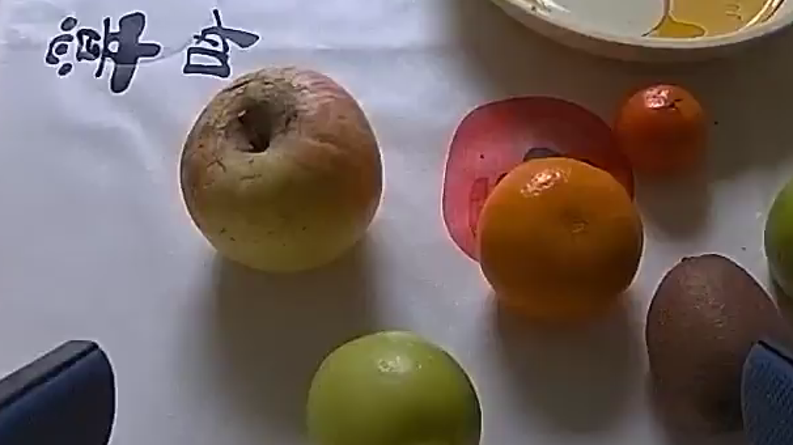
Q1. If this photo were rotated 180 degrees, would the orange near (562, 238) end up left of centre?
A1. Yes

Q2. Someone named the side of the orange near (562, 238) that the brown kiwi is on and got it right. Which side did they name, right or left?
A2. Right

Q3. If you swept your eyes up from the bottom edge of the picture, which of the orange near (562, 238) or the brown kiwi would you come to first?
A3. The brown kiwi

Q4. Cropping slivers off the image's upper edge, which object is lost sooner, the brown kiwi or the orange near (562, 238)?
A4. The orange

